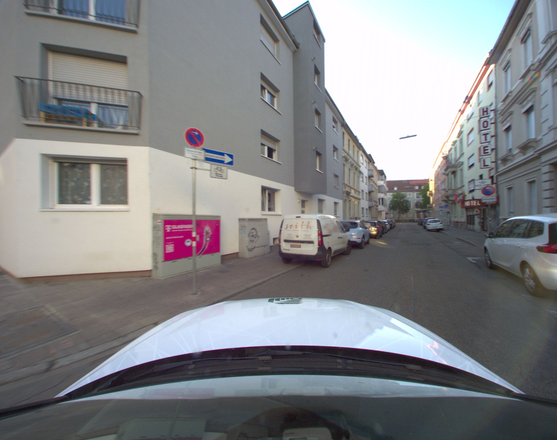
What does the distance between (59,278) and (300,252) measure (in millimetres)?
6324

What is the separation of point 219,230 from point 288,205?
227 inches

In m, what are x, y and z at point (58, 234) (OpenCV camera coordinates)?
(-5.40, 0.37, 5.03)

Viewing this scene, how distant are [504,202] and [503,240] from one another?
46.6ft

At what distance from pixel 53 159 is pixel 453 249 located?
51.4 ft

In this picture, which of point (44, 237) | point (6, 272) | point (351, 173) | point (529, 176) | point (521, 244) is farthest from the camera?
point (351, 173)

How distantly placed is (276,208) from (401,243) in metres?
8.42

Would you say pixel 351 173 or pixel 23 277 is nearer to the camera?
pixel 23 277

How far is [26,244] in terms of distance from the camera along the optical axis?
16.0 ft

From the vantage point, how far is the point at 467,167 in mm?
24544

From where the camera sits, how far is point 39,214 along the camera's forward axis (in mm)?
4938

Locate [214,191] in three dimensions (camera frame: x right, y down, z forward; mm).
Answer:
(-2399, -967, 7422)

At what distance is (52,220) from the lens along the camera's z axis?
5006 millimetres

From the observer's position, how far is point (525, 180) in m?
12.3

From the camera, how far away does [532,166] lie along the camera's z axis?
11.4 m

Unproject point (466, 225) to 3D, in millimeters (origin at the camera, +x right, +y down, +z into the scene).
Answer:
(22156, 753, 25118)

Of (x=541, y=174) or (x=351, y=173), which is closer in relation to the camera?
(x=541, y=174)

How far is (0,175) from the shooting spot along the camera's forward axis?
248 inches

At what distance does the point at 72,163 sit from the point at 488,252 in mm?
12114

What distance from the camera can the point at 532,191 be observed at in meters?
12.0

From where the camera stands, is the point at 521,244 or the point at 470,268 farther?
the point at 470,268

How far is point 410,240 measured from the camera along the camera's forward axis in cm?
1504

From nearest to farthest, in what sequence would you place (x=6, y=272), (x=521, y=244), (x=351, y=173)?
1. (x=521, y=244)
2. (x=6, y=272)
3. (x=351, y=173)
